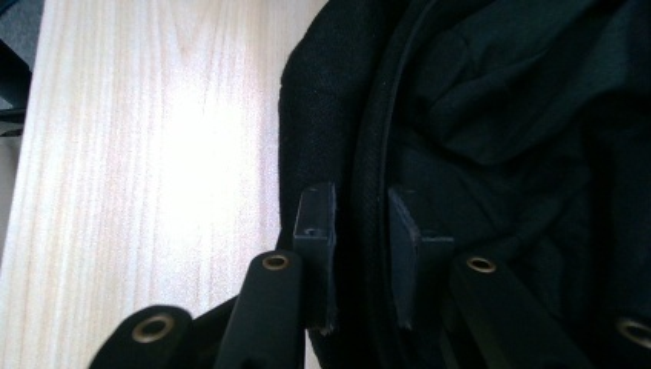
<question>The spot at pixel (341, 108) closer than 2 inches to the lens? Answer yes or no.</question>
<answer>No.</answer>
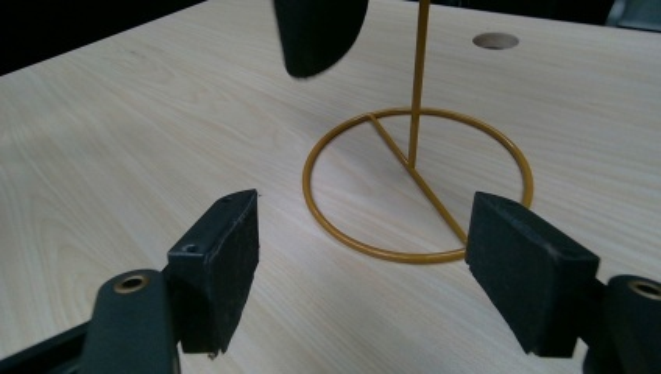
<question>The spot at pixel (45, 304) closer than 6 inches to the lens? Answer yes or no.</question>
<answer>No.</answer>
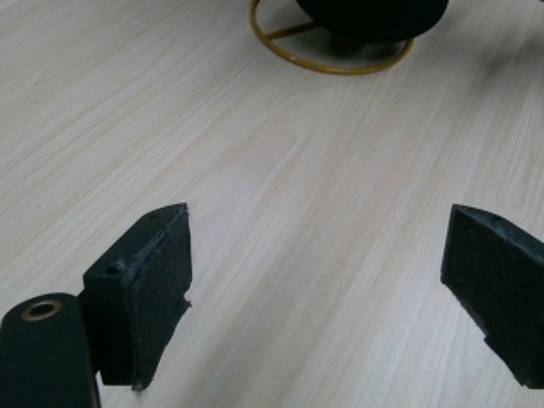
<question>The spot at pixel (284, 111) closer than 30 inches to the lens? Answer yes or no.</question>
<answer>Yes.</answer>
